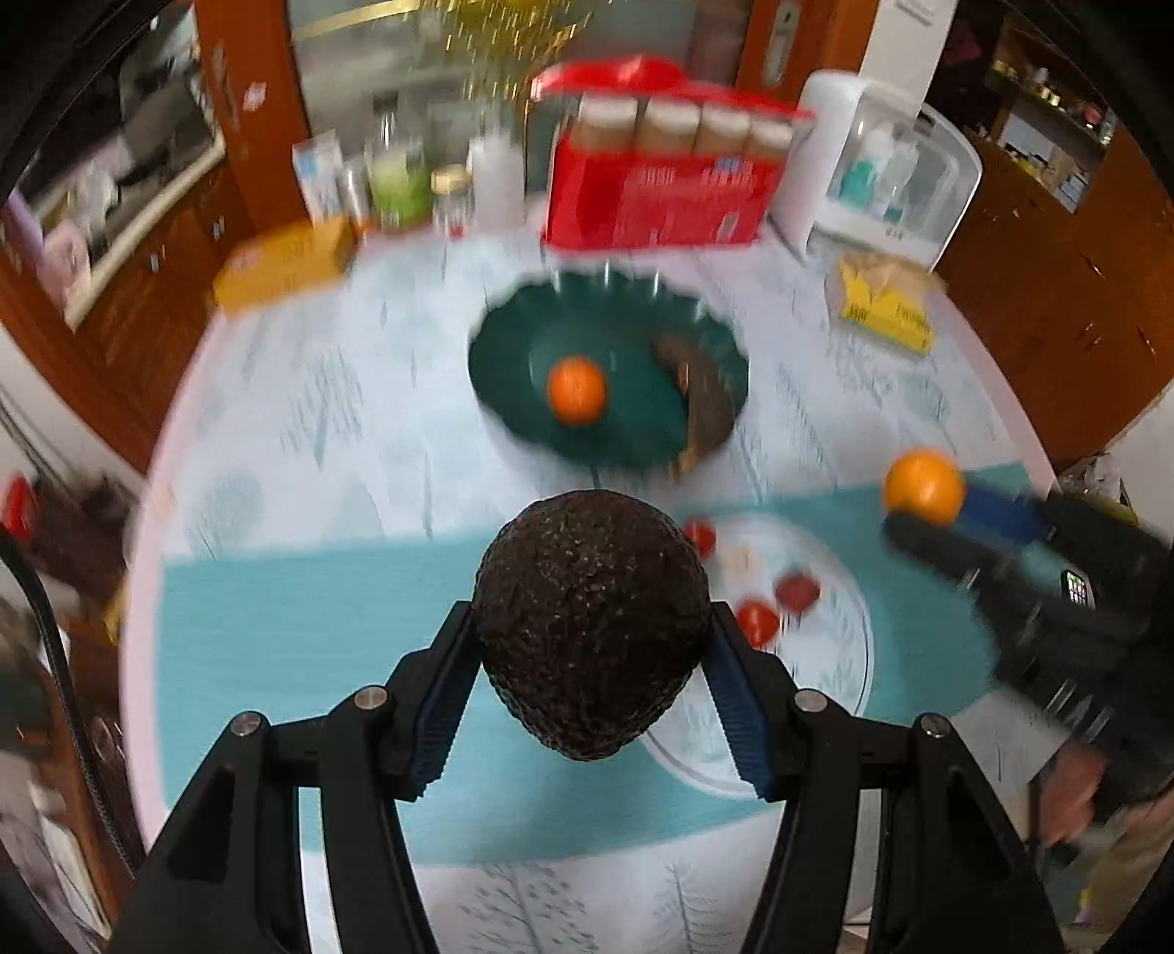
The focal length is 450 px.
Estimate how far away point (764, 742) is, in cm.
6.7
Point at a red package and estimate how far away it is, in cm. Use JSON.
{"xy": [609, 200], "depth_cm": 39.5}
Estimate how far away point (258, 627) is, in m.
0.266
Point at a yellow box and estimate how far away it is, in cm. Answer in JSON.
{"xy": [299, 256], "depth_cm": 39.7}
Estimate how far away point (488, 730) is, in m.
0.254
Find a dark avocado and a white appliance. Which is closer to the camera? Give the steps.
Dark avocado: at (593, 591), depth ≈ 9.2 cm
White appliance: at (882, 173), depth ≈ 40.6 cm
Depths: 9.2 < 40.6
Answer: dark avocado
